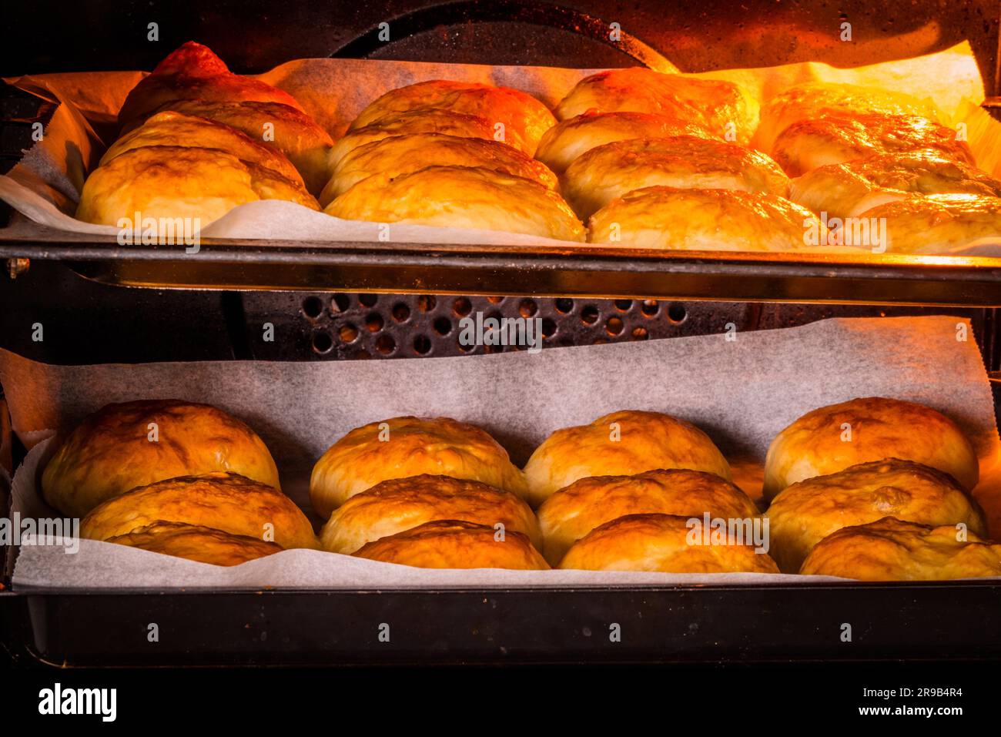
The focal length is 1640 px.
Query: Say which is nearer to the lens: point [426, 19] or the baked dough at [460, 202]. Format: JSON
Result: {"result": "baked dough at [460, 202]"}
Query: From the camera's point of view, is point [415, 26] more than 200 cm away? Format: JSON
Result: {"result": false}
Query: Report the depth value at point [620, 584]. (in centimetres) Format: JSON
Result: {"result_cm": 60.3}
Query: Does point [531, 614] sit beyond the 30 cm mark from the camera? Format: JSON
Result: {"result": true}
